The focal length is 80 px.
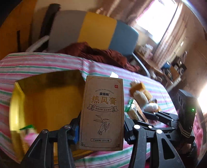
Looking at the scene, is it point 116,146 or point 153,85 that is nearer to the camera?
point 116,146

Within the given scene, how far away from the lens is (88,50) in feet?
1.837

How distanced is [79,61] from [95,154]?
445 millimetres

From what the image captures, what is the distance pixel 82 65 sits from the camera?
40.5 cm

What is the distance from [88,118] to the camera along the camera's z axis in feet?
0.290

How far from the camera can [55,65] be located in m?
0.342

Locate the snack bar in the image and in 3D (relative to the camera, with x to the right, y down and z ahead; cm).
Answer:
(134, 110), at (7.6, 4.8, 17.0)

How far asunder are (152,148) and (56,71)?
0.325 metres

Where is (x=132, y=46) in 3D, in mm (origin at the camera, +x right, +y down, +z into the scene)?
(424, -604, 931)

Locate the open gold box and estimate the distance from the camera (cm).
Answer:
(49, 98), 23.7 cm

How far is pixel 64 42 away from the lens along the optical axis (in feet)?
2.410

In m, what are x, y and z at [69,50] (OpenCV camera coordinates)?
(-0.231, -0.290, 0.490)

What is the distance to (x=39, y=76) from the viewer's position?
0.738 ft

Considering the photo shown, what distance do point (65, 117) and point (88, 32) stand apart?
2.942 feet

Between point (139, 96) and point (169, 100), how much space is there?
1.963ft

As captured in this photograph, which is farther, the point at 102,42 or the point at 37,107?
the point at 102,42

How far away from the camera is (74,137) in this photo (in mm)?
68

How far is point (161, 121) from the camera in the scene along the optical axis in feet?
0.537

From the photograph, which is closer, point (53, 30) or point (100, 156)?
point (100, 156)
